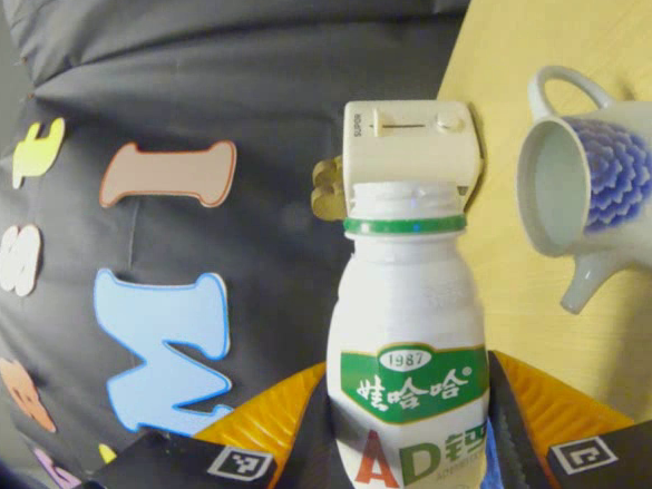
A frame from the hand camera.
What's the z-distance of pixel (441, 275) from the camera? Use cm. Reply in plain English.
The camera is separated from pixel (441, 275) by 9.6 cm.
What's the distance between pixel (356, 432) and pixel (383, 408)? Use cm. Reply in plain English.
A straight line from pixel (356, 432) to pixel (383, 408) would be 2.0 cm long.
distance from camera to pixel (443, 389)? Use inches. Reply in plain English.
The estimated depth of pixel (443, 389) from the camera is 3.6 in.
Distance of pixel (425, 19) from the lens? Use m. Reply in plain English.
The z-distance from the camera to pixel (425, 19) is 0.512 m.
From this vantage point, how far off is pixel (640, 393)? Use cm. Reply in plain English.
Pixel (640, 393) sits 12.7 cm from the camera.
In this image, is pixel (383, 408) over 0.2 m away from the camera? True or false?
False
